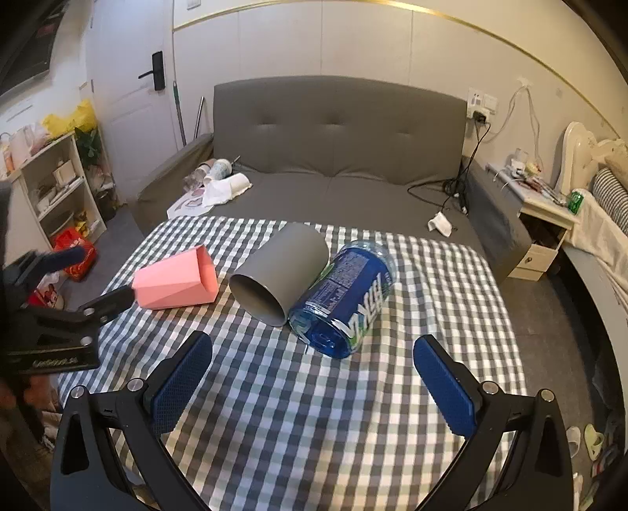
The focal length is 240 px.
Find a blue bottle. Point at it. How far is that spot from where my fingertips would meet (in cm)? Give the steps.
Where the fingertips would meet: at (316, 331), depth ~ 12.9 cm
Blue bottle: at (334, 315), depth ~ 18.3 cm
Forward = object depth - fingertip depth = 18.3 - 12.9 = 5.4 cm
Right of the fingertips ~ 1.5 cm
Down from the fingertips ~ 0.2 cm
Distance = sqrt(forward**2 + right**2 + down**2) = sqrt(5.4**2 + 1.5**2 + 0.2**2) = 5.6 cm
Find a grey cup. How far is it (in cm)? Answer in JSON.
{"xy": [273, 277], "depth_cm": 21.1}
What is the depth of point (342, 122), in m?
0.871
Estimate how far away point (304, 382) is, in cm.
20.3
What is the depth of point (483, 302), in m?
0.267
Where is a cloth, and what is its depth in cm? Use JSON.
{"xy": [282, 425], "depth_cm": 17.2}
